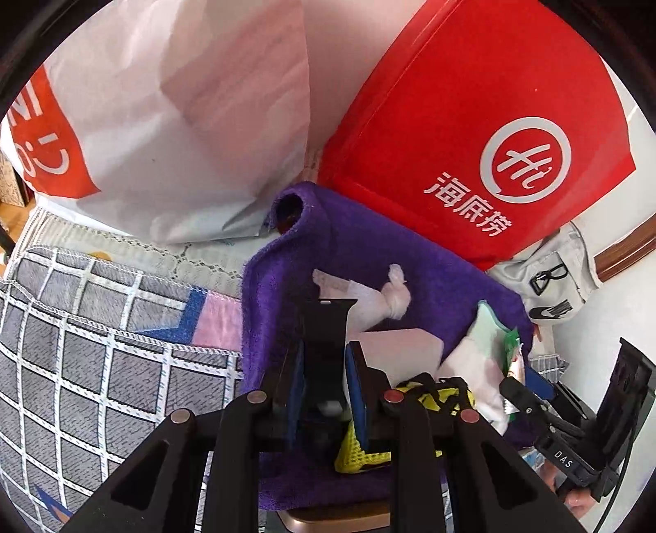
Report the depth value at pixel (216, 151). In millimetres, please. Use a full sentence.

From where the picture was taken, pixel (216, 151) is about 84 millimetres away.

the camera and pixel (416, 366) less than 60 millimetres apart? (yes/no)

No

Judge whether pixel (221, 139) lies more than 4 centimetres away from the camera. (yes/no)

Yes

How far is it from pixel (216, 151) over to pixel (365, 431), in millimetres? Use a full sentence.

The straight-line distance between pixel (216, 151) and pixel (365, 431) is 114 millimetres.

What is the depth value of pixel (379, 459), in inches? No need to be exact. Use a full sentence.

Pixel (379, 459) sits 5 inches from the camera.

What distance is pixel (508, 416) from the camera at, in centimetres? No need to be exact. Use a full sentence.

The camera is separated from pixel (508, 416) by 17 centimetres.

